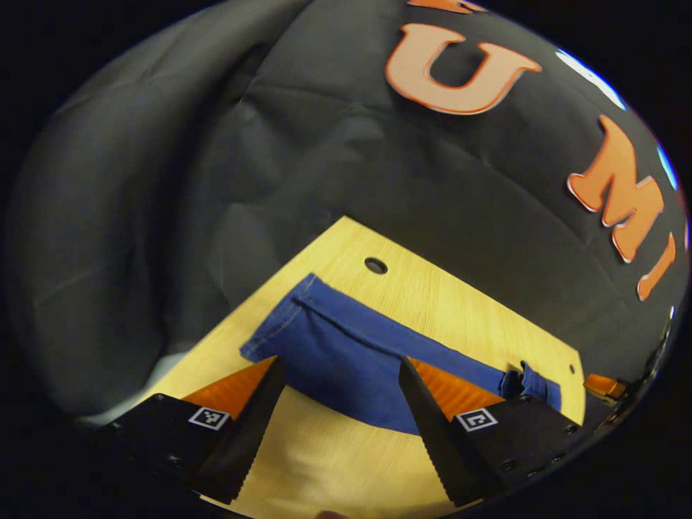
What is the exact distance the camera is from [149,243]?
0.414 m

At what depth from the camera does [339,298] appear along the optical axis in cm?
37.4

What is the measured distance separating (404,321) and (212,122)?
25.23 inches

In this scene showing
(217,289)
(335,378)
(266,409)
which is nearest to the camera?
(266,409)

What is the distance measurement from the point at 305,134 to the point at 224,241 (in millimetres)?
426

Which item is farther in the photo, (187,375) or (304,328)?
(304,328)

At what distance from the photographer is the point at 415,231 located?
1.818 feet

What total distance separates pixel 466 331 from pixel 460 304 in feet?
0.298

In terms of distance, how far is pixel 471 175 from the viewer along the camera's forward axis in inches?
15.37

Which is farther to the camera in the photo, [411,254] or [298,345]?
[411,254]

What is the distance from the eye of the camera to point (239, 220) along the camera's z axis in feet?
2.026

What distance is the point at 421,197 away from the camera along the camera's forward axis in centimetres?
48.6

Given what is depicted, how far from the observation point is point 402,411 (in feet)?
0.756

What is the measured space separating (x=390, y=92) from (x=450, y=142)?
6.65 inches

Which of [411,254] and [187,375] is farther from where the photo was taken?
[411,254]

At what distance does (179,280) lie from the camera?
0.619 meters

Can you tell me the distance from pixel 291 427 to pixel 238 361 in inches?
4.14

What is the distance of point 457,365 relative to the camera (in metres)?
0.335

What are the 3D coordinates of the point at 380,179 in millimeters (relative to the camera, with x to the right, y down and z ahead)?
(80, -211, 504)

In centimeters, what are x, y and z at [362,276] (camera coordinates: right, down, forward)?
(3.3, 3.8, 45.9)

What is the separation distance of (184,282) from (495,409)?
0.840 metres

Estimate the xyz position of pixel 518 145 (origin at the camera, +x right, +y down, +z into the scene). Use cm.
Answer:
(32.6, -24.7, 29.1)

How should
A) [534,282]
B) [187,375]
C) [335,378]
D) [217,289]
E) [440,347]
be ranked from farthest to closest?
[217,289], [534,282], [440,347], [335,378], [187,375]
